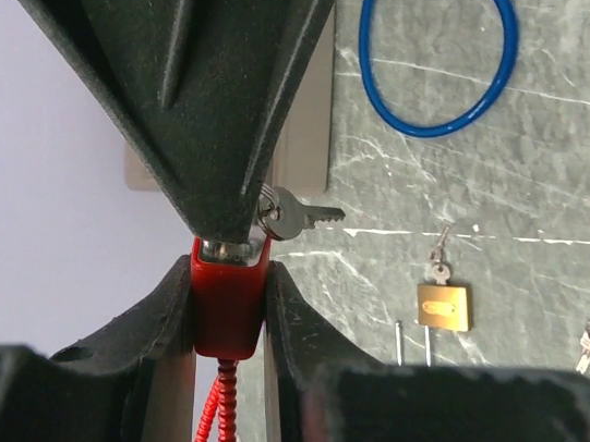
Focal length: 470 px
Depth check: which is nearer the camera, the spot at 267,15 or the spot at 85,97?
spot at 267,15

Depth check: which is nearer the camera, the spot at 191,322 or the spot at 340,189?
spot at 191,322

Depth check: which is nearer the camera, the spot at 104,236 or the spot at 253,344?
spot at 253,344

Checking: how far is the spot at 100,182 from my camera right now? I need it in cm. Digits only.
67.1

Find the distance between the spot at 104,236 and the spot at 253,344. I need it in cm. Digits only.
65.9

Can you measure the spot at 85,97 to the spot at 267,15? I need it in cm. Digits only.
65.3

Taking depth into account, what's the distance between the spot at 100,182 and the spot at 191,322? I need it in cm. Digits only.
64.4

